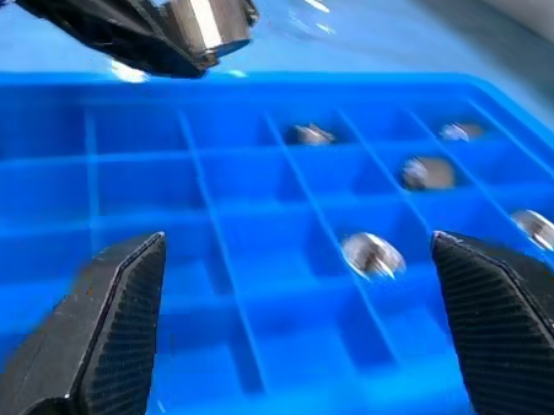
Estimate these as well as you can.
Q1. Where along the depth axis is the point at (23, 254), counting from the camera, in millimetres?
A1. 208 mm

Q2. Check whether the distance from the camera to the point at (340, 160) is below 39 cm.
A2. yes

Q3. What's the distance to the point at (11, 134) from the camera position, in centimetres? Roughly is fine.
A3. 27 cm

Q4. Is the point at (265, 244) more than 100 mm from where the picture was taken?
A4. yes

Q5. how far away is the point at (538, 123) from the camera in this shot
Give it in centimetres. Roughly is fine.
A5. 34 cm

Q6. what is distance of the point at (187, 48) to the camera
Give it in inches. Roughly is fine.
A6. 6 in

